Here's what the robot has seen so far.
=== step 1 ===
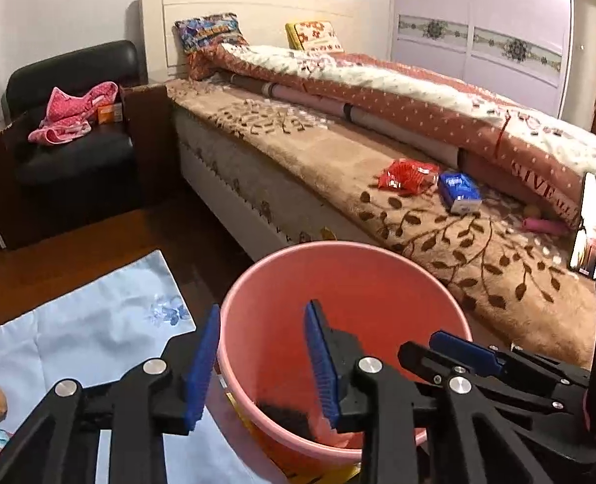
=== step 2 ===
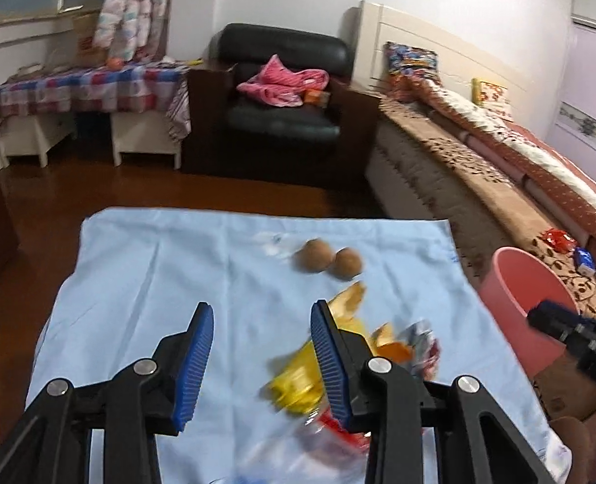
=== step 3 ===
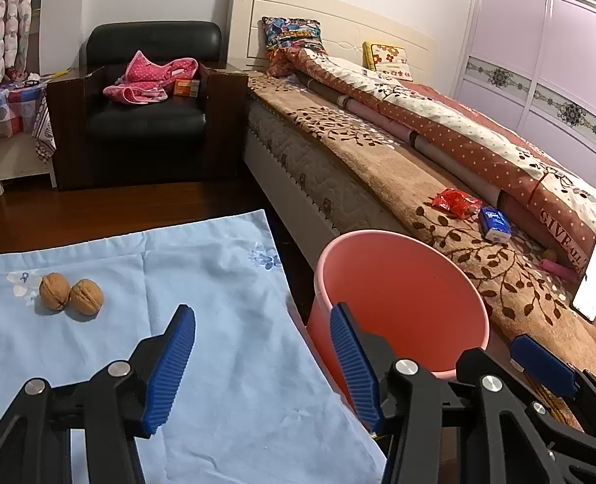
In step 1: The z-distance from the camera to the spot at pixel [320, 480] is 30.9 cm.
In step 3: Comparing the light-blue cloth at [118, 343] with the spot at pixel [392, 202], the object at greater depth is the spot at pixel [392, 202].
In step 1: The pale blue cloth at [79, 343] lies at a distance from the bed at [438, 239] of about 44.6 cm.
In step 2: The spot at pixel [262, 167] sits 146.4 cm from the camera.
